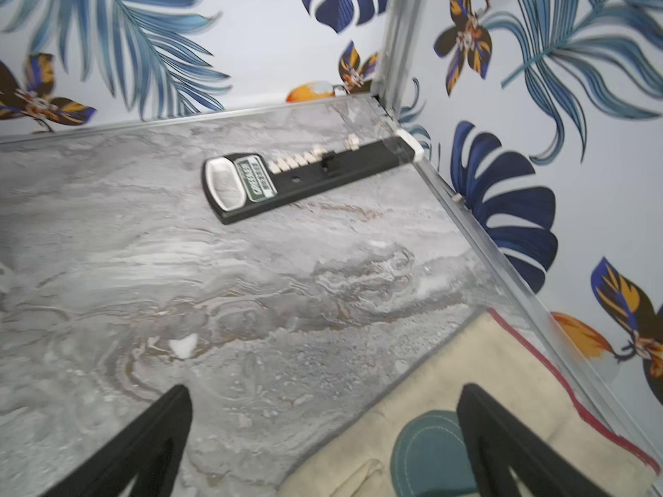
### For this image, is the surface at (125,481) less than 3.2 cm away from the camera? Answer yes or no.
No

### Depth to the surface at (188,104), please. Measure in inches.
16.8 in

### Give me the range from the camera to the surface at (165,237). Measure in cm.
28.7 cm

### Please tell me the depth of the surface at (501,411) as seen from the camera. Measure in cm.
7.9 cm

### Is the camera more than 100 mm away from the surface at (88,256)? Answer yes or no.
Yes

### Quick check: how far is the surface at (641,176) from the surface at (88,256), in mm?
467 mm

